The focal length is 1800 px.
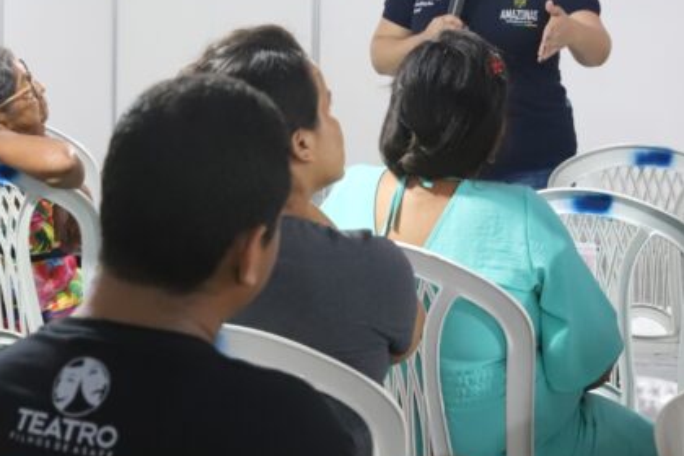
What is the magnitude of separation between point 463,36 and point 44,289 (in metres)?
1.50

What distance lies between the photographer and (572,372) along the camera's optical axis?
2.91 meters

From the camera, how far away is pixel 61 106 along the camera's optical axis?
8.48 metres

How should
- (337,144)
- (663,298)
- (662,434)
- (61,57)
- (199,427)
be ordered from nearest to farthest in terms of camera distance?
1. (199,427)
2. (662,434)
3. (337,144)
4. (663,298)
5. (61,57)

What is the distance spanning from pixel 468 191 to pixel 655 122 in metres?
5.37

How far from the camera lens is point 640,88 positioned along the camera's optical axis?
324 inches

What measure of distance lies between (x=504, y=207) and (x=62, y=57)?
5.73 meters

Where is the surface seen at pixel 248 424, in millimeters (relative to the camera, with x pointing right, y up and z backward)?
(-88, -184, -1695)

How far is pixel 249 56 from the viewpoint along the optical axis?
8.88ft

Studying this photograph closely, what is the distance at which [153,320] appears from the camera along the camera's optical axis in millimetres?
1844

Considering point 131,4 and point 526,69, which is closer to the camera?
point 526,69

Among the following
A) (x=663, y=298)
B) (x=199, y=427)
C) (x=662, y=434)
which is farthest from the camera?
(x=663, y=298)

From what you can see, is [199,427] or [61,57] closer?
[199,427]

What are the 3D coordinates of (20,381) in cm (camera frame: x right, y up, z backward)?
(-32, -15, -180)

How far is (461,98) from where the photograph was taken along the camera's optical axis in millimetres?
2981

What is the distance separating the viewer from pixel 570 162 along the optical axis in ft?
15.5

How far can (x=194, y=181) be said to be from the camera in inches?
72.7

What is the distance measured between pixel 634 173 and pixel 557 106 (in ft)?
0.95

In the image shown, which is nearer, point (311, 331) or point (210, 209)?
point (210, 209)

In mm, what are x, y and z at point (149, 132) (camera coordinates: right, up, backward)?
(-201, 99, -1870)

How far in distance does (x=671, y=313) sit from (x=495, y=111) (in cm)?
159

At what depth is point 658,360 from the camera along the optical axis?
20.6 ft

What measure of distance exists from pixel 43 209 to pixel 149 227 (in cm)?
233
